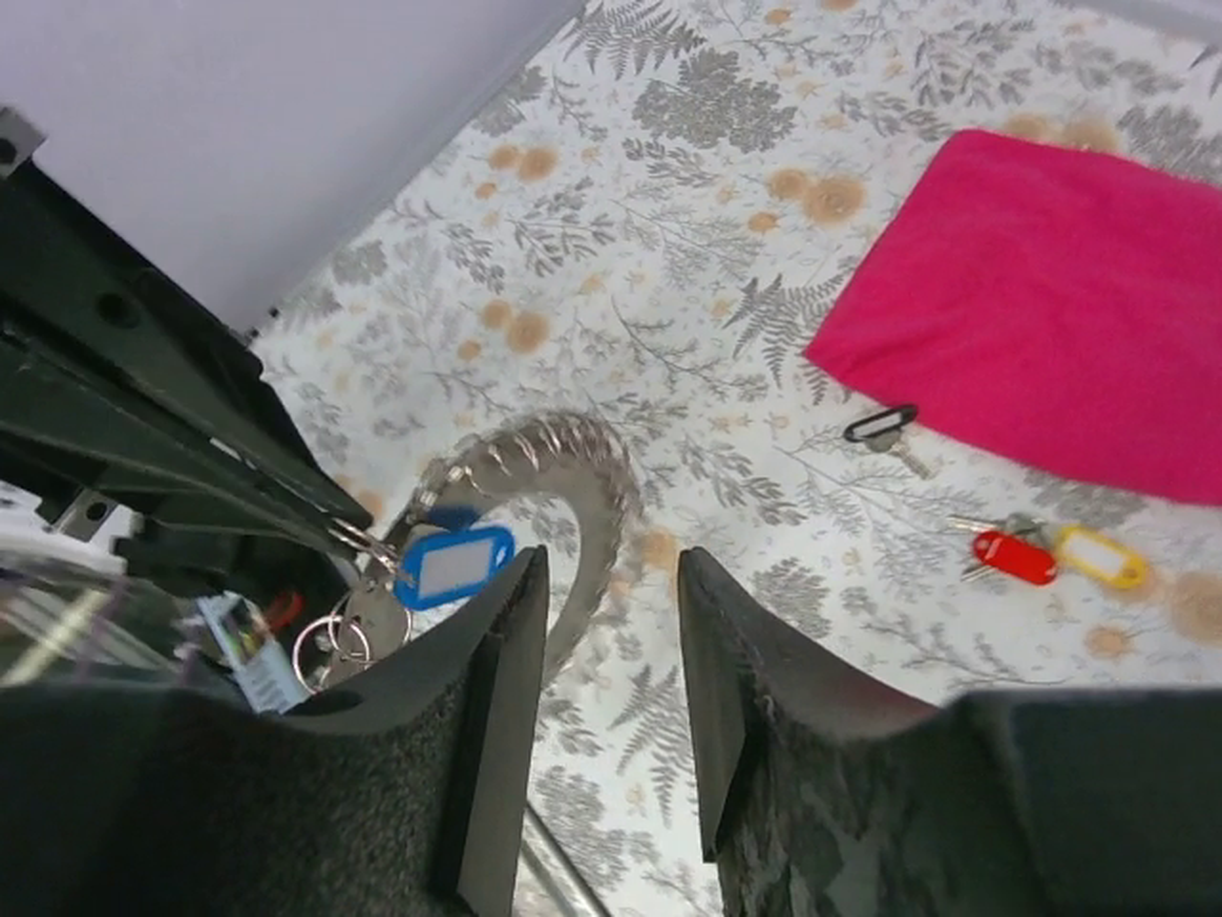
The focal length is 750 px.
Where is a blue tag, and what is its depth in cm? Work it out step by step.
Pixel: (447, 568)
Edge pixels: (399, 581), (514, 545)
Apparent span = sqrt((514 - 399)**2 + (581 - 545)**2) = 121 px
Real span ~ 3.7 cm
Depth = focal length * real span / apparent span = 750 * 3.7 / 121 = 22.9 cm
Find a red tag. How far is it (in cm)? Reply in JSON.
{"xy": [1012, 554], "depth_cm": 43.8}
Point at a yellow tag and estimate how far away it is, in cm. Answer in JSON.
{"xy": [1083, 549], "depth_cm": 42.8}
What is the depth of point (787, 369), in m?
0.54
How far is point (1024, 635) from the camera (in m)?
0.43
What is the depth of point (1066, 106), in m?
0.54
